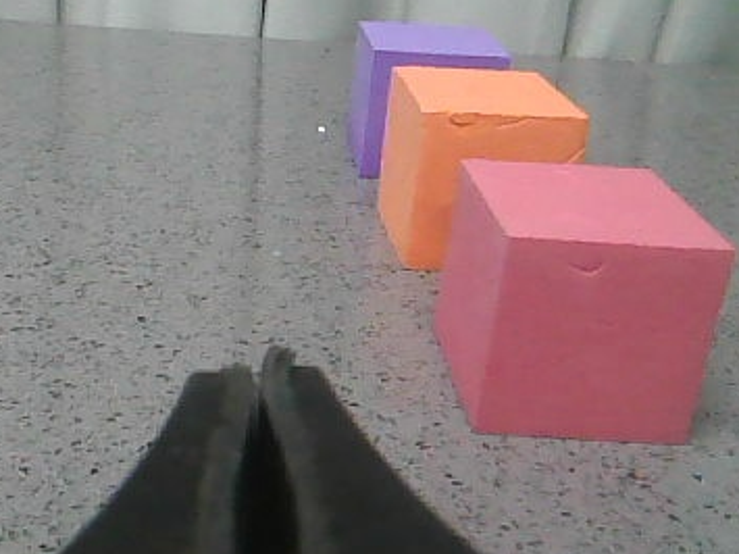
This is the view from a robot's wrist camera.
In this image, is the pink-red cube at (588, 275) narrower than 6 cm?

No.

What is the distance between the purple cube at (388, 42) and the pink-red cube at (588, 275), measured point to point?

Roughly 21.3 cm.

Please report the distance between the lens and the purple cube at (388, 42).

Roughly 45.8 cm.

